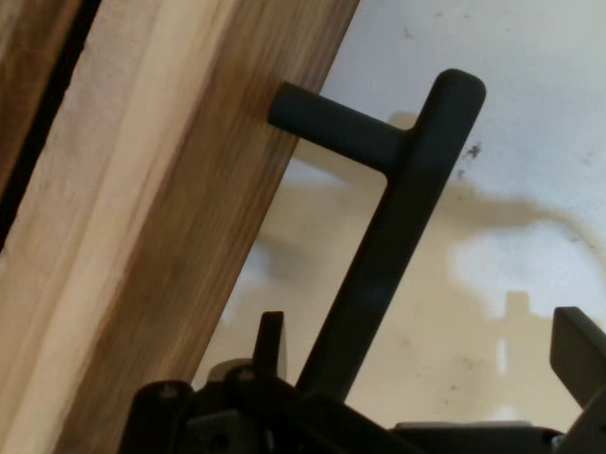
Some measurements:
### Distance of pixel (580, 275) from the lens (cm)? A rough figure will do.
Looks like 22 cm.

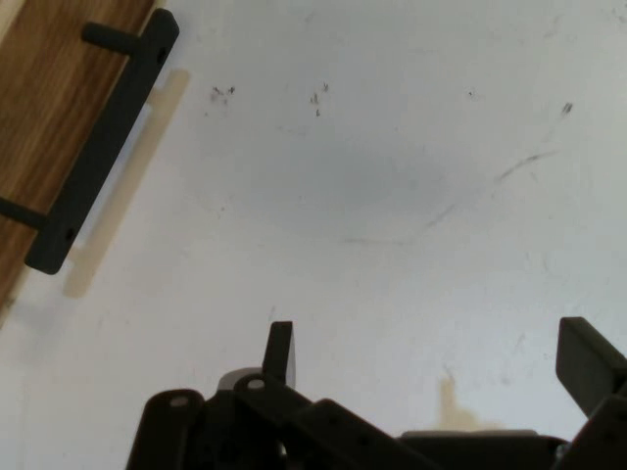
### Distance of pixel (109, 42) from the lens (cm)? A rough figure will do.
Looks like 38 cm.

